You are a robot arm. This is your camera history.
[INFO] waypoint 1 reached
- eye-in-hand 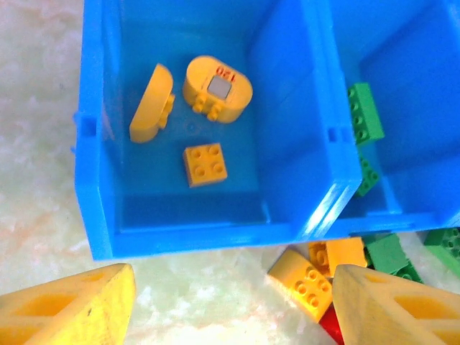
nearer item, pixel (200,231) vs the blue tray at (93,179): The blue tray at (93,179).
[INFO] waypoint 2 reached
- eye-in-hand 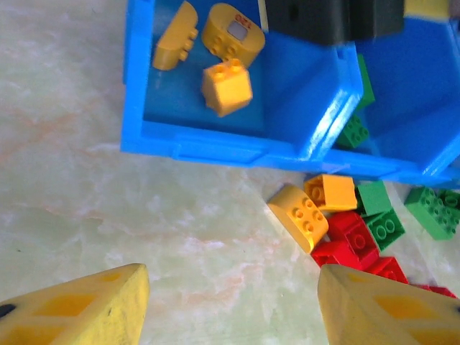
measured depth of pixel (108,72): 257 mm.
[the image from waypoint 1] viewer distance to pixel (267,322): 250 mm.
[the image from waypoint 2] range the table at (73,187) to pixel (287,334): 221 mm.
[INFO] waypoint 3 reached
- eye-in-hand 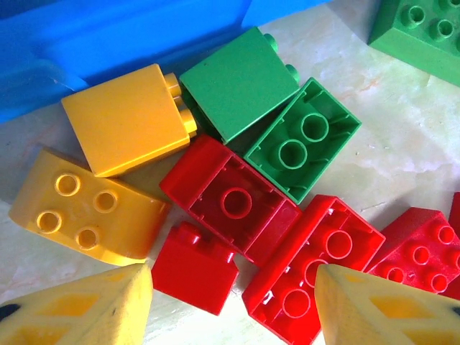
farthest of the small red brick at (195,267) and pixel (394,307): The small red brick at (195,267).
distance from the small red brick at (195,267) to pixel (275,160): 56 mm.
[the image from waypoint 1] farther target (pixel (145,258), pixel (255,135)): Pixel (255,135).
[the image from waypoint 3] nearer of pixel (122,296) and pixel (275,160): Pixel (122,296).
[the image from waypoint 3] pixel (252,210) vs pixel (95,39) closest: Pixel (95,39).
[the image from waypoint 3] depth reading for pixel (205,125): 126 mm.
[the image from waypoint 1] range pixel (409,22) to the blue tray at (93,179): 338 mm.
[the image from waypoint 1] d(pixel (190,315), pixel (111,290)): 179 mm.
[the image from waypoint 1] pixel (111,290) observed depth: 77 mm.
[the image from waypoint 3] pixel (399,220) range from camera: 150 mm.
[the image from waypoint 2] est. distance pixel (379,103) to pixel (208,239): 272 mm.
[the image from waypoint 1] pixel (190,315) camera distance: 234 mm.
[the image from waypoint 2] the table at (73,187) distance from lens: 220 mm.
